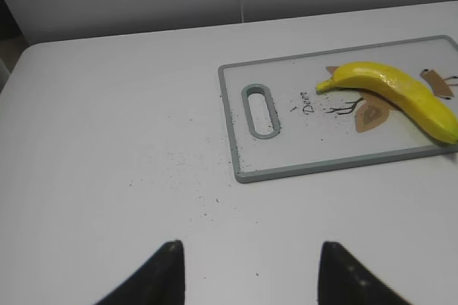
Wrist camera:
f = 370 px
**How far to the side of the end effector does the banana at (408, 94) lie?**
That's 193 millimetres to the right.

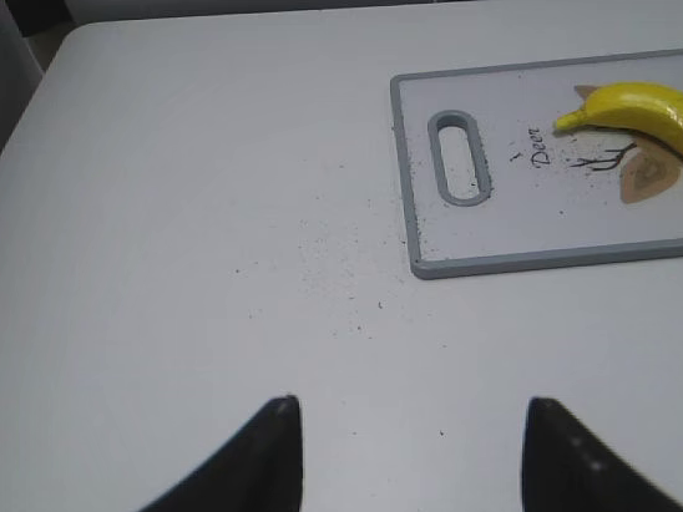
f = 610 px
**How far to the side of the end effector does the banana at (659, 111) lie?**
That's 188 millimetres to the right.

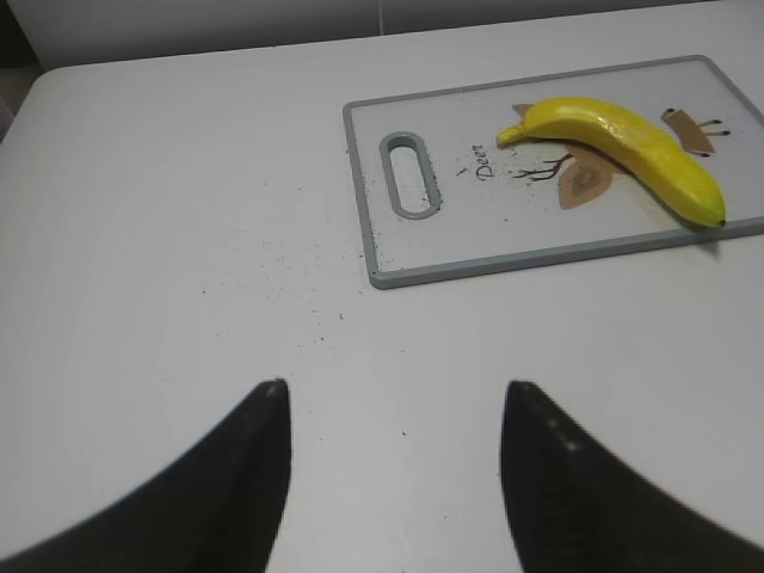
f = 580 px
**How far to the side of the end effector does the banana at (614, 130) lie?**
That's 177 millimetres to the right.

